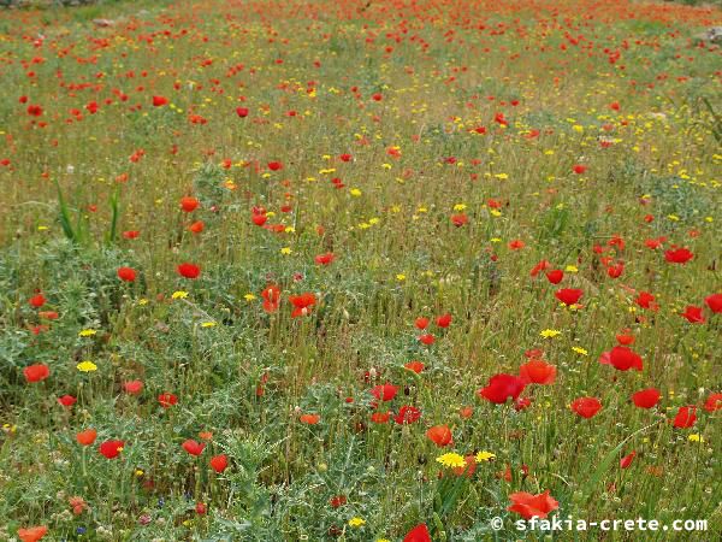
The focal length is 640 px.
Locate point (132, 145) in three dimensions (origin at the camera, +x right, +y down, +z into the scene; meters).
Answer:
(-2.26, -1.25, 6.34)

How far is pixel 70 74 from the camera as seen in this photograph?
8.91 m

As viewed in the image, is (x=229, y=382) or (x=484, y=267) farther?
(x=484, y=267)

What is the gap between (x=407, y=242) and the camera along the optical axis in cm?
446

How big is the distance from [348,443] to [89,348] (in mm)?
1353

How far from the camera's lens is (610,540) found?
84.4 inches

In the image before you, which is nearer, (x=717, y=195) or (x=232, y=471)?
(x=232, y=471)

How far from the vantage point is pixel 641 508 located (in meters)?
2.19

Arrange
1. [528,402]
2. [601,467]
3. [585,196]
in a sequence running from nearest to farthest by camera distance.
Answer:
[601,467]
[528,402]
[585,196]

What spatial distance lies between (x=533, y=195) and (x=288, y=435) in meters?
3.26

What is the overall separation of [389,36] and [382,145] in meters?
6.30

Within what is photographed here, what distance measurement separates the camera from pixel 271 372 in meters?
3.08

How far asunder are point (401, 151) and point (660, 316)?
120 inches

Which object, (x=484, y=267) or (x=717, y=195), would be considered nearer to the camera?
(x=484, y=267)

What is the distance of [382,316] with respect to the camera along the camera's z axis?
3.29 metres

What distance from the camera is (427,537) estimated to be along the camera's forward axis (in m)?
1.68

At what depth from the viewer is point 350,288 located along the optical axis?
3.72 meters

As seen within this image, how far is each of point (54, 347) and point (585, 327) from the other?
2.66m

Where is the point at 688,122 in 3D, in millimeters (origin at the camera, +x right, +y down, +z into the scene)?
(4090, -1853, 7973)

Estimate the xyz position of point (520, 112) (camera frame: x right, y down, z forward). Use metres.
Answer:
(1.92, -1.90, 7.69)

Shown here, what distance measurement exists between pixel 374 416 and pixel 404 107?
5889mm

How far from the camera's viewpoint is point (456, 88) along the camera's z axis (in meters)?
8.95

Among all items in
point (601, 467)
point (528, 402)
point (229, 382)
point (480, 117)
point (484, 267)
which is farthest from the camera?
point (480, 117)
